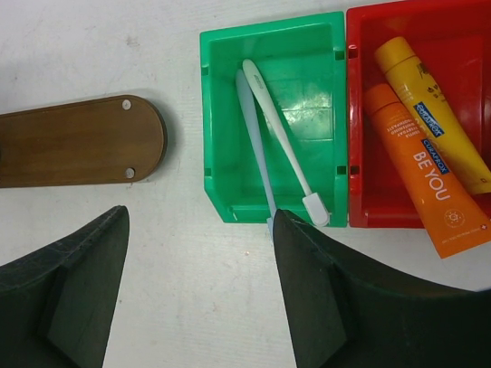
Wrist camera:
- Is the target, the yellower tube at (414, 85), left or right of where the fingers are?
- The answer is right.
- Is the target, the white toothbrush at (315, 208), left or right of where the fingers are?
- The answer is right.
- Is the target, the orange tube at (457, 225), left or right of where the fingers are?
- The answer is right.
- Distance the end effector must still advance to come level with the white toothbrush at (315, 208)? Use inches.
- The white toothbrush at (315, 208): 3.4 in.
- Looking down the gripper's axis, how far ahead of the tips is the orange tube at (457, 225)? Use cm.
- Around 5.9 cm to go.
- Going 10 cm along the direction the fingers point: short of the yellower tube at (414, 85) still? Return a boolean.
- True
